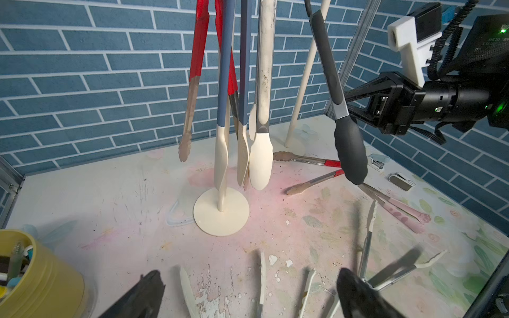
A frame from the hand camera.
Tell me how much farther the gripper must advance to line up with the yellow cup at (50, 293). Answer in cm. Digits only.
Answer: 7
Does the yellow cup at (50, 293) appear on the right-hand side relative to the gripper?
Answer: nope
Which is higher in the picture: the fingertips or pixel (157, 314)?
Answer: the fingertips
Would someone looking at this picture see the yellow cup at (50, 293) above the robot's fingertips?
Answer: nope
